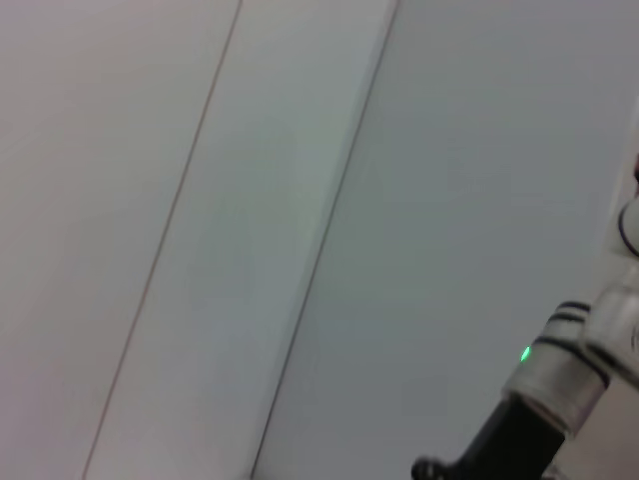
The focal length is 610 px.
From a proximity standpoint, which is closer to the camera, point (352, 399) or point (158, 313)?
point (158, 313)

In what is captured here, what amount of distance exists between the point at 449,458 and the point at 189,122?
57.5cm

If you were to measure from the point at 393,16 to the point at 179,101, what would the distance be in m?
0.534

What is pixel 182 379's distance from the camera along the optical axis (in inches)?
27.47

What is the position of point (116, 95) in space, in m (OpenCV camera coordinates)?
(-0.160, -0.120, 0.499)

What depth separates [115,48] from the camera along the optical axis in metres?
0.486

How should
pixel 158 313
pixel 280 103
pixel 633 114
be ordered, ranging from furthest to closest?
pixel 633 114 > pixel 280 103 > pixel 158 313

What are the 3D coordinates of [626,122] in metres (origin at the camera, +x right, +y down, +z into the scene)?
(0.427, -0.163, 0.836)

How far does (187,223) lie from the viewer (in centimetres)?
62.8

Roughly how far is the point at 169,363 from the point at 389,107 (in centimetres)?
52.8

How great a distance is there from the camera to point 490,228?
867 millimetres

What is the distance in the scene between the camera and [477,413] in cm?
83.6

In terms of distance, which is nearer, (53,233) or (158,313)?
(53,233)

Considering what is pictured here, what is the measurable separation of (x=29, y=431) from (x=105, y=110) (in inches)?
10.71

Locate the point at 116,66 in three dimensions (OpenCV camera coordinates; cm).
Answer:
(-15.7, -14.1, 49.1)

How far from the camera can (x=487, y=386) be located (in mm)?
836

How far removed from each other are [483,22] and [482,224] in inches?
12.26

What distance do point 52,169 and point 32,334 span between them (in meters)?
0.132

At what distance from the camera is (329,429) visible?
0.905m

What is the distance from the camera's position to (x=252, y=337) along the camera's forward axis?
82.5 cm

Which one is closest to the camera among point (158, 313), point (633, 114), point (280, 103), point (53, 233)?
point (53, 233)

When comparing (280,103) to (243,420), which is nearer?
(280,103)

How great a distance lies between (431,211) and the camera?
0.902m
